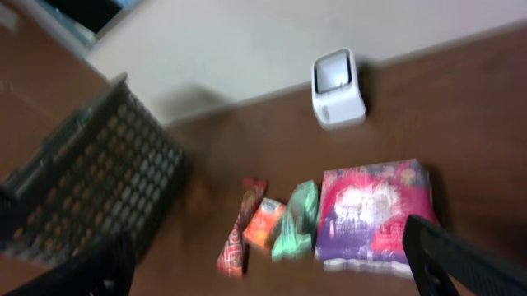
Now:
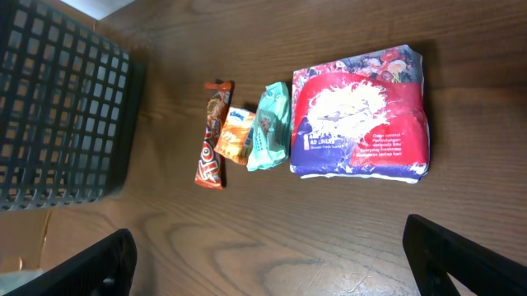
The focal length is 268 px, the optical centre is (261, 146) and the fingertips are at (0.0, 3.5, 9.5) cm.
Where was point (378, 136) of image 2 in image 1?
[396, 224]
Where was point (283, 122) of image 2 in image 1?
[310, 215]
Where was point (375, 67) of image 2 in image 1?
[392, 172]
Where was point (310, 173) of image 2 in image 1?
[333, 257]
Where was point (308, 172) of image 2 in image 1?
[332, 255]
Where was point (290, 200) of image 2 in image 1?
[310, 291]
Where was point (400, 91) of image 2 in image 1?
[412, 191]
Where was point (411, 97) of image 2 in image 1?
[421, 196]
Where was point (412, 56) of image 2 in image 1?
[420, 167]
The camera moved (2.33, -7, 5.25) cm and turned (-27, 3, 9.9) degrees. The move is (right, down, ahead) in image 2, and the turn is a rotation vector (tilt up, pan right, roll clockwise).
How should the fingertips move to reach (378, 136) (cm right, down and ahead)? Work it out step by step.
Same point in image 1: (396, 224)
Lens distortion: small
Without the rotation = (396, 224) rotated by (27, -3, -9.9) degrees = (378, 73)
Shift in y = 73 - 136 = -63 px
Pixels from centre = 73 - 146 = -73 px
Depth = (focal length × move down - pixels from centre × move ahead) / shift = (268 × (-7) - (-73) × 5.25) / (-63) = (-1876 - (-383.25)) / (-63) = -1492.75 / (-63) = 23.7 cm
Right of the camera = (x - centre x) × depth / focal length = (378 - 261) × 23.7 / 268 = 10.3 cm
Down from the camera = (y - centre y) × depth / focal length = (136 - 146) × 23.7 / 268 = -0.9 cm
Offset = (right, down, depth) - fingertips = (10.3, -0.9, 23.7) - (0.0, 3.5, 9.5) = (10.3, -4.4, 14.2) cm
Would the fingertips close on that exact spot? no
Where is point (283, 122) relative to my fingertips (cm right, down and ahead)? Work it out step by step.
Same point in image 1: (310, 215)
Lens distortion: small
Without the rotation = (310, 215) rotated by (27, -3, -9.9) degrees = (295, 79)
Shift in y = 79 - 122 = -43 px
Pixels from centre = 79 - 146 = -67 px
Depth = (focal length × move down - pixels from centre × move ahead) / shift = (268 × (-7) - (-67) × 5.25) / (-43) = (-1876 - (-351.75)) / (-43) = -1524.25 / (-43) = 35.4 cm
Right of the camera = (x - centre x) × depth / focal length = (283 - 261) × 35.4 / 268 = 2.9 cm
Down from the camera = (y - centre y) × depth / focal length = (122 - 146) × 35.4 / 268 = -3.2 cm
Offset = (right, down, depth) - fingertips = (2.9, -3.2, 35.4) - (0.0, 3.5, 9.5) = (2.9, -6.7, 25.9) cm
Would the fingertips close on that exact spot? no
